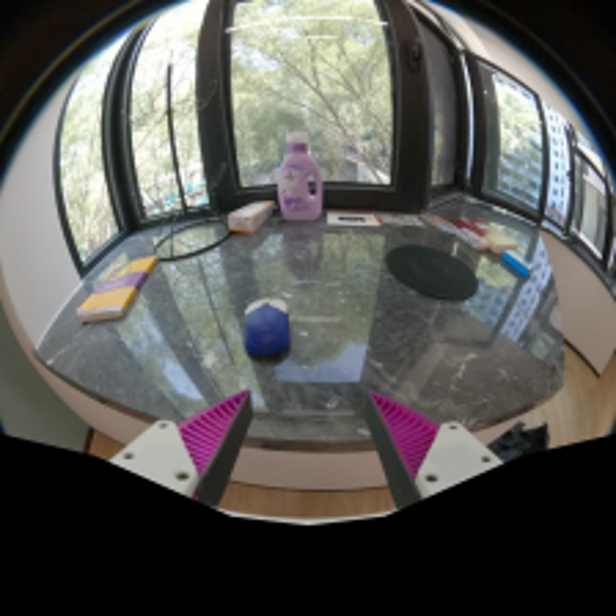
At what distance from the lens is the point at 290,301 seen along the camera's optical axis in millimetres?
403

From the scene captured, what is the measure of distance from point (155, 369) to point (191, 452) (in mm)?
280

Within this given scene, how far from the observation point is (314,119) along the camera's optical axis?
0.604 metres

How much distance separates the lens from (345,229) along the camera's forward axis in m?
0.637

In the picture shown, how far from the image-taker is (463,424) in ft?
0.695

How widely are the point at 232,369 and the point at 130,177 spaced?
97.1cm

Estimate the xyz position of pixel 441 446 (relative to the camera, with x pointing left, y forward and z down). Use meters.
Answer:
(-0.058, 0.079, 0.061)

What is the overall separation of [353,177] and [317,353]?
2.223 feet

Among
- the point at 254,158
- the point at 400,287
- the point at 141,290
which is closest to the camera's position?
the point at 400,287

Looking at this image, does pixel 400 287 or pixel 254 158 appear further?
pixel 254 158

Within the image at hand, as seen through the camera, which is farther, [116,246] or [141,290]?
[116,246]

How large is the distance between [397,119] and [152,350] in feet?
2.836

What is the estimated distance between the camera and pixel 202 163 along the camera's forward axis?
656mm

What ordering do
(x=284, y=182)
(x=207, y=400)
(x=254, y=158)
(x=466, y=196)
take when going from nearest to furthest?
1. (x=207, y=400)
2. (x=284, y=182)
3. (x=254, y=158)
4. (x=466, y=196)

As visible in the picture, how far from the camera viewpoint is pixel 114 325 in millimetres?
368

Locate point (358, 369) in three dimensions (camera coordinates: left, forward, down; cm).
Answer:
(-6.3, 29.1, 7.9)

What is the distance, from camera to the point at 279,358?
311mm

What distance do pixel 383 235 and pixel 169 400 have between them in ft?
1.993

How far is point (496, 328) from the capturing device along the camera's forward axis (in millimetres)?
324

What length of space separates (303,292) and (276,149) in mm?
579

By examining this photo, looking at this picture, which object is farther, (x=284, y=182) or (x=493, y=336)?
(x=284, y=182)

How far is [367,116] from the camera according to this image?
584mm

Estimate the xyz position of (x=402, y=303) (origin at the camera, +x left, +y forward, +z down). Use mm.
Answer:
(-160, 387, -6)
